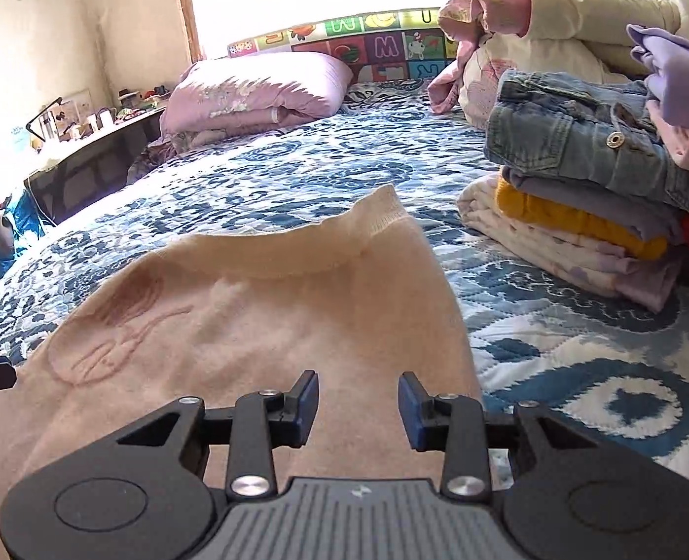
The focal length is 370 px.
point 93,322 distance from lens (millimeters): 330
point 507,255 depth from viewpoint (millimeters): 356
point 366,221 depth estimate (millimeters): 296
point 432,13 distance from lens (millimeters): 1229
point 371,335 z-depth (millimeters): 259
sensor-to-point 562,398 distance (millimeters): 200
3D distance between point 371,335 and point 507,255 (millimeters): 190
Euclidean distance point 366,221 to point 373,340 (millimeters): 98
